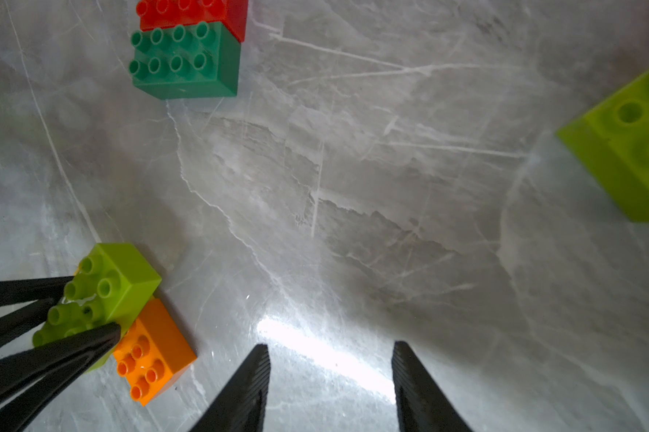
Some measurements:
> Need the left-right offset of the dark green brick at (184,60) wrt the fingertips.
[1] 8 cm left
[2] 8 cm right
1
> Determine if the end effector, advanced 6 cm along its pointing direction, would still be short of the dark green brick at (184,60).
[1] No
[2] Yes
2
